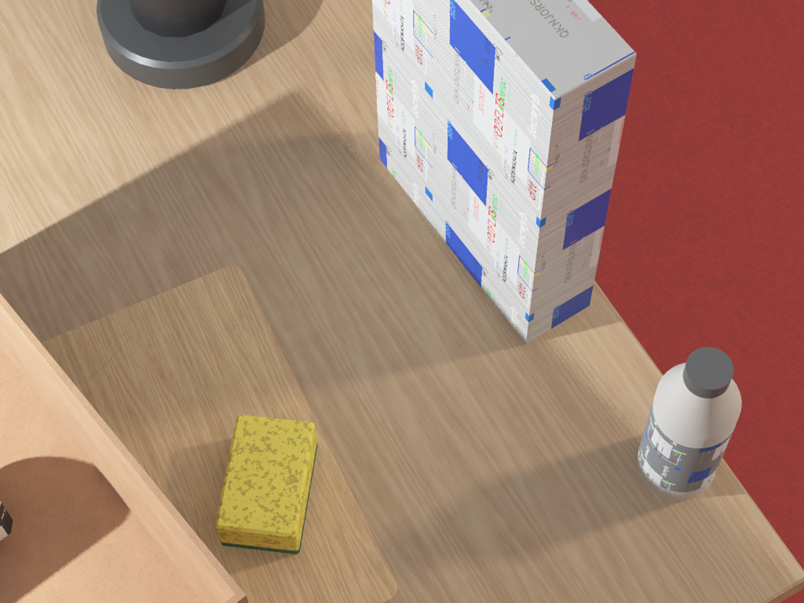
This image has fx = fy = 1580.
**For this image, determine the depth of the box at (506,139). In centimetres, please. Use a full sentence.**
Relative to the camera, the box at (506,139) sits at a depth of 100.1 cm.

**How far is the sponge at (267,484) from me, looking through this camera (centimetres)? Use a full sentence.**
In this image, the depth of the sponge at (267,484) is roughly 108.3 cm.

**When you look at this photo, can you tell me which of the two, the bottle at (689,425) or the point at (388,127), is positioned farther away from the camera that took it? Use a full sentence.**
Given the bottle at (689,425) and the point at (388,127), the farther one from the lens is the point at (388,127).

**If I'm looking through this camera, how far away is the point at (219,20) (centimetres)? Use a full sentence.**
In camera coordinates, the point at (219,20) has a depth of 128.2 cm.

